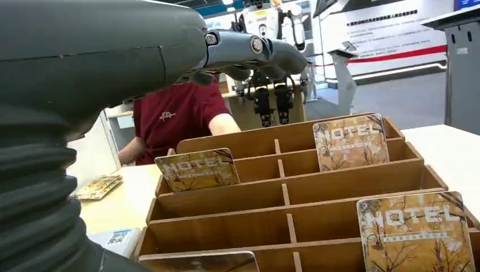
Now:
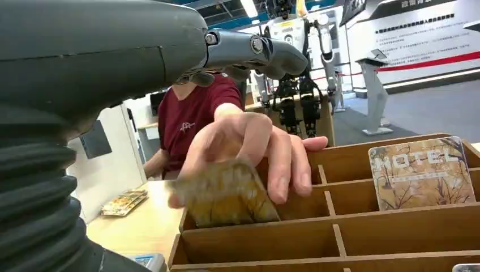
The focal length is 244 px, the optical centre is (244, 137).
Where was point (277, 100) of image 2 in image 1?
[252, 89]
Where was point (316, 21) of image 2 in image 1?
[289, 11]
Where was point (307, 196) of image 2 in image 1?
[264, 164]
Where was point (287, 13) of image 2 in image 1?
[262, 2]
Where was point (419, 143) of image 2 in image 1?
[351, 119]
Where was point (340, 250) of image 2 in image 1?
[285, 201]
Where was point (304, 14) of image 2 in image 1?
[278, 4]
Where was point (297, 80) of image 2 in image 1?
hidden
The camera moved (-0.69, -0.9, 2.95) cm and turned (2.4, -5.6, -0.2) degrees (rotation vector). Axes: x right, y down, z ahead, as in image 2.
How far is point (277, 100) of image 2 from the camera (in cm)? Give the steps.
In image 1: (252, 89)
Lens distortion: small
Corrected for the turn = (252, 89) rotated by (-2.4, 5.6, 0.2) degrees = (276, 99)
Disparity in x = 276 - 277 = -1 px, too small to triangulate
Estimated depth ~ 197.1 cm
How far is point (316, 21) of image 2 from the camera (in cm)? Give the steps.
In image 1: (289, 11)
Lens distortion: small
Corrected for the turn = (289, 11) rotated by (-2.4, 5.6, 0.2) degrees = (313, 21)
Disparity in x = 313 - 316 = -3 px, too small to triangulate
Estimated depth ~ 166.9 cm
